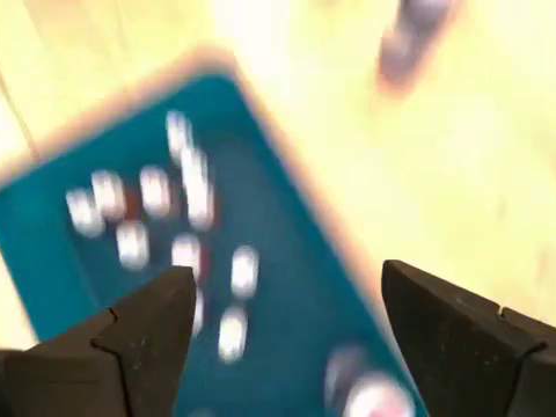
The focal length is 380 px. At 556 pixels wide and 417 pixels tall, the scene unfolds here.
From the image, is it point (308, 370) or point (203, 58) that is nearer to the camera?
point (308, 370)

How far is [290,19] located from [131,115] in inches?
6.08

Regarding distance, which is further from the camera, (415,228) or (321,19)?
(321,19)

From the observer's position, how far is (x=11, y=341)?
27.5 centimetres

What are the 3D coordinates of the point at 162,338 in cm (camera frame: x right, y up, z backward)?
(-2.3, -2.6, -7.3)

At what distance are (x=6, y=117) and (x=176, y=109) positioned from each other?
0.161 m

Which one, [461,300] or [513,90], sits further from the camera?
[513,90]

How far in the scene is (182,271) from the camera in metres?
0.093

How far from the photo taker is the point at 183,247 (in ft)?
0.926

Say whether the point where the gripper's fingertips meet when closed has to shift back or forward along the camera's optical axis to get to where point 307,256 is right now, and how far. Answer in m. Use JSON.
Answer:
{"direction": "forward", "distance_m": 0.169}

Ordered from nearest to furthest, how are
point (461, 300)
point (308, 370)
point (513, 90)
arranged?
point (461, 300)
point (308, 370)
point (513, 90)

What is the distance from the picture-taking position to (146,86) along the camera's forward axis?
0.305 meters

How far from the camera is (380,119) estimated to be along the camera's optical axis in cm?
29.4

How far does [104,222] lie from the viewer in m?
0.287

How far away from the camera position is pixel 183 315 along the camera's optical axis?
0.284 ft

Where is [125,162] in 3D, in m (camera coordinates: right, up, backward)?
(-0.123, 0.037, -0.294)

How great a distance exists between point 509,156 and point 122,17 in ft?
1.089

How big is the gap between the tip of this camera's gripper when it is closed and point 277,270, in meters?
0.170

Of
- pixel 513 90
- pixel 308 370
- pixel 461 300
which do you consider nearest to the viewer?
pixel 461 300

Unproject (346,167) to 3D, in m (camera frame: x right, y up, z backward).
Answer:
(0.052, 0.031, -0.289)

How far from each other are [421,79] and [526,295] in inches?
6.89

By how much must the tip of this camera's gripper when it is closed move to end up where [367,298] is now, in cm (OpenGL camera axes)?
(6.0, -4.5, -16.3)

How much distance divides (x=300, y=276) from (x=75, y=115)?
0.745 feet

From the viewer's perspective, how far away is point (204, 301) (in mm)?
275

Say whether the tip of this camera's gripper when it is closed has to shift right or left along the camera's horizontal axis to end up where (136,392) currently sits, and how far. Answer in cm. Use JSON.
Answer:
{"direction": "left", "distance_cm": 2.7}

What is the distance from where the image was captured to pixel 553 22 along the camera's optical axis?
300mm

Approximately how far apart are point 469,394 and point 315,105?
0.254m
